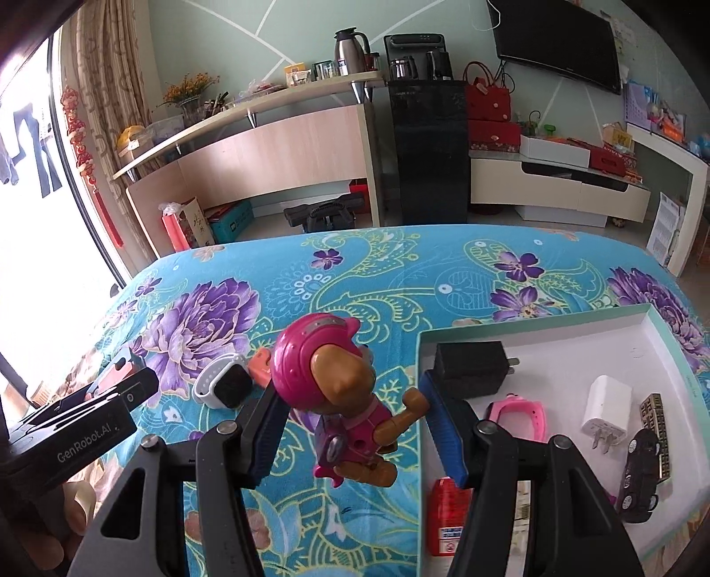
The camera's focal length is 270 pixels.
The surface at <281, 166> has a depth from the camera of 51.1 in.
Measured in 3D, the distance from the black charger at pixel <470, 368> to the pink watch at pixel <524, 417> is 2.6 in.
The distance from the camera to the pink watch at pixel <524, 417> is 6.4 in.
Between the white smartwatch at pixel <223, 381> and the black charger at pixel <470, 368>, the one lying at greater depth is the white smartwatch.
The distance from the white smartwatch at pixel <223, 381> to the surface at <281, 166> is 54.7 in.
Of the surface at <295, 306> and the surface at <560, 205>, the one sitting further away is the surface at <560, 205>.
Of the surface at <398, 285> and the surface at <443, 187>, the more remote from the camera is the surface at <443, 187>.
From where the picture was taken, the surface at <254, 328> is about 11.3 in away.
